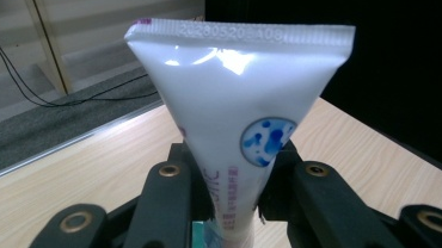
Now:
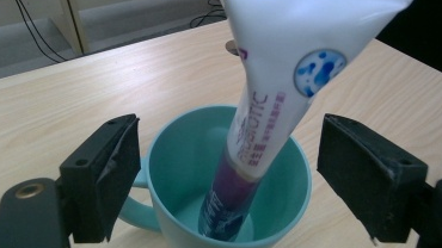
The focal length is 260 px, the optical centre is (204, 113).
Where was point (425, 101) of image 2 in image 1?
[357, 159]
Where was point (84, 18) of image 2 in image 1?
[66, 58]
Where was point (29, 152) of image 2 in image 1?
hidden
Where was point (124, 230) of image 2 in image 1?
out of view
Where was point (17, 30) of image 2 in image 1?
[0, 76]
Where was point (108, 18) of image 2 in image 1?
[89, 56]
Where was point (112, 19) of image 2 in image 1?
[94, 57]
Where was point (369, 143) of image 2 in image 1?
on the gripper
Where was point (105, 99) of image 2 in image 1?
[97, 186]
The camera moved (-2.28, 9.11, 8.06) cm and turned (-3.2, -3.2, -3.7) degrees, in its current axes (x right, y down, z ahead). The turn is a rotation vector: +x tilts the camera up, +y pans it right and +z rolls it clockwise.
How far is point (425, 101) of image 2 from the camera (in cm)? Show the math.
In image 1: (357, 159)
Lens distortion: small
With the camera's turn undone = (357, 159) rotated by (3.2, 3.2, 3.7) degrees = (373, 156)
Shift in y = 156 - 101 = 55 px
Pixels from centre = 156 - 113 = 43 px
Depth = (focal length · move down - pixels from centre · move ahead) / shift = (260 · 9.11 - 43 · 8.06) / 55 = (2368.6 - 346.58) / 55 = 2022.02 / 55 = 36.8 cm
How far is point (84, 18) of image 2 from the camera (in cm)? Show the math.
In image 1: (66, 58)
Lens distortion: small
With the camera's turn undone = (66, 58) rotated by (3.2, 3.2, 3.7) degrees = (86, 36)
Shift in y = 36 - 18 = 18 px
Pixels from centre = 36 - 113 = -77 px
Depth = (focal length · move down - pixels from centre · move ahead) / shift = (260 · 9.11 - (-77) · 8.06) / 18 = (2368.6 - (-620.62)) / 18 = 2989.22 / 18 = 166.1 cm
